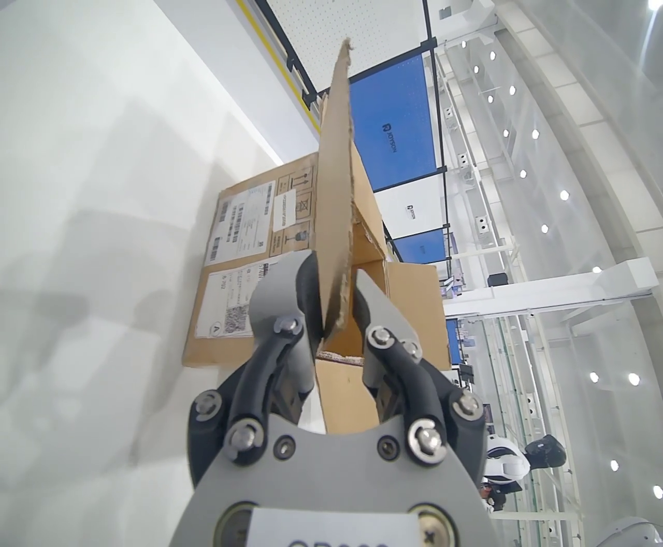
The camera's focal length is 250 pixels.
**Give me the difference in range between point <528, 455> and point <128, 265>, the first being farther. Give it in centimeters.**
135.1 cm

**Tell me the distance from the viewpoint to point <406, 163>. Give it in centimeters.**
294.1 cm

**What distance is there between point <96, 340> and point <158, 62>? Give it in centimeters.**
32.7 cm

**nearer the camera? point <96, 340> or point <158, 62>**
point <96, 340>

**Roughly how far is point <528, 455> from point <84, 403> in the actual scene? Give it in centimeters.**
235.1 cm

**How far is point <406, 163> to point <128, 265>? Give it in centimeters.**
317.9 cm

